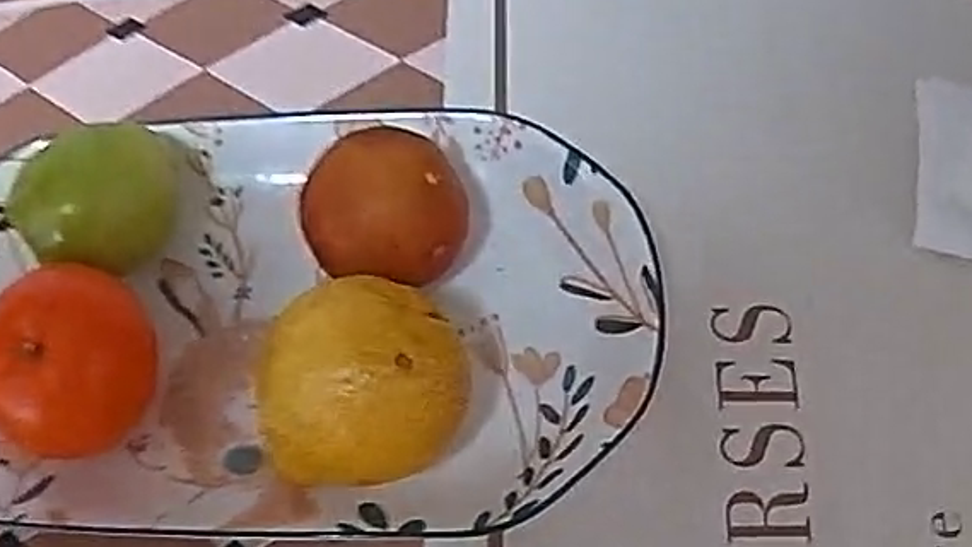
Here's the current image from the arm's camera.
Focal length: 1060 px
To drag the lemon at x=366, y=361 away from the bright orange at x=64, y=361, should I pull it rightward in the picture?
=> yes
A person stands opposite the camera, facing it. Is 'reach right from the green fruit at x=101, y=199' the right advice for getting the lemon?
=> no
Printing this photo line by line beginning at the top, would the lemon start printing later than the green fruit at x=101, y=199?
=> yes
